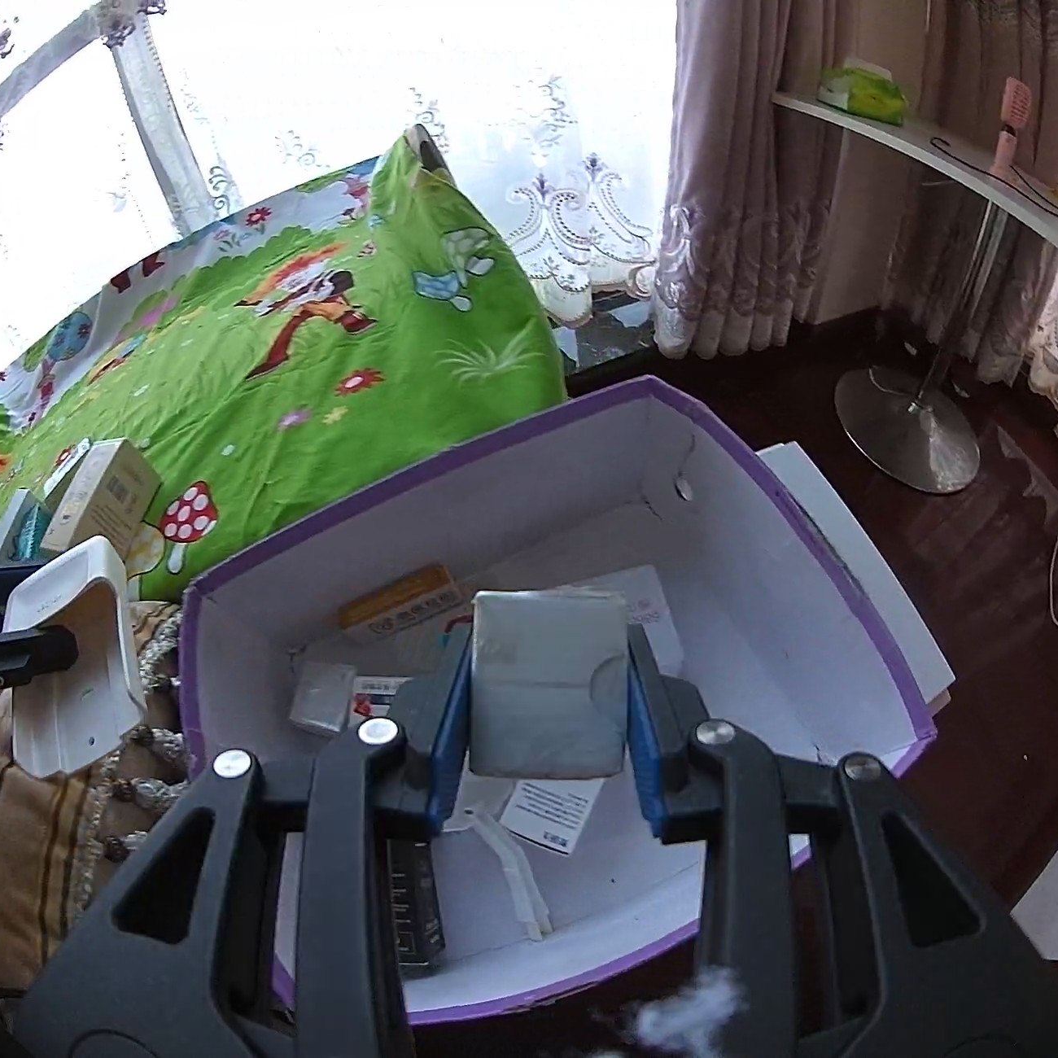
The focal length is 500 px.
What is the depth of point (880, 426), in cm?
99.8
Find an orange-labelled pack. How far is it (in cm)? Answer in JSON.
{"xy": [399, 606], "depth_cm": 30.1}
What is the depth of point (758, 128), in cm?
62.3
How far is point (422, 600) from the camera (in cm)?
30.6
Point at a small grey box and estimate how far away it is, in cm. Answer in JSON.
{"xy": [545, 678], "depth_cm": 9.9}
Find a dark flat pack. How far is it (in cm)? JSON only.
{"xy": [412, 905], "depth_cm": 18.7}
